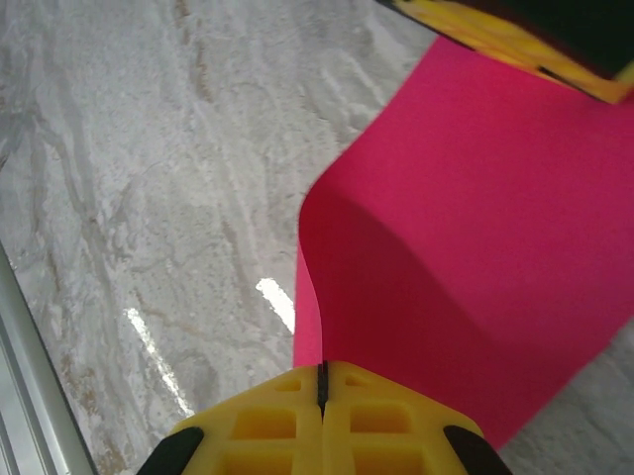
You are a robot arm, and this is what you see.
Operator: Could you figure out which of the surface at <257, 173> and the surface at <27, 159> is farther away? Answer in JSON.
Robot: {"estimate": "surface at <27, 159>"}
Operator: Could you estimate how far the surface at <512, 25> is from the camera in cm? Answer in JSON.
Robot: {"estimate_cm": 7}
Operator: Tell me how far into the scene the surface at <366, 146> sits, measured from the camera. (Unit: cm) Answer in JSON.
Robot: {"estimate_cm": 14}
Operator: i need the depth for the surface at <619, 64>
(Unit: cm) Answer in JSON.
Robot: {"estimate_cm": 7}
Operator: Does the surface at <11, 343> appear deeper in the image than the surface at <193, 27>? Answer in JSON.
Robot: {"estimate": true}
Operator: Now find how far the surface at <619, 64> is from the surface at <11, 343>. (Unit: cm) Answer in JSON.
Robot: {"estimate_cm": 31}
